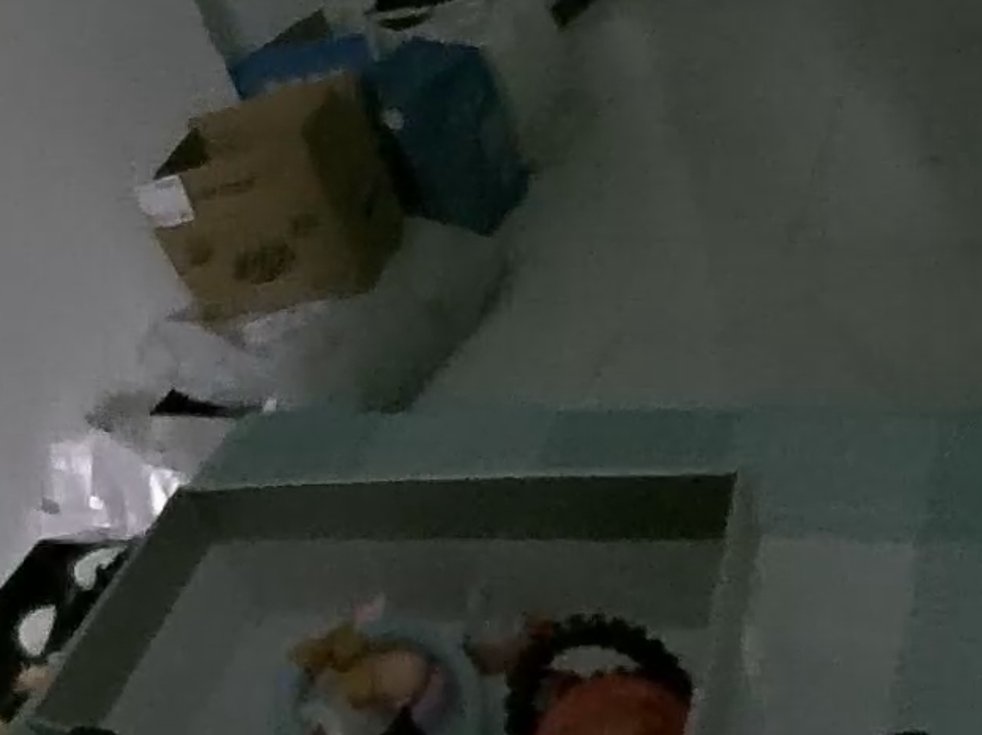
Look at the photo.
**Looking at this image, is the box at (272, 210) narrow enough for a gripper whose fingers open to 72 cm?**
yes

**Tell me: right or left, which way does the box at (272, 210) have to move to be centred across the width of the photo?**
right

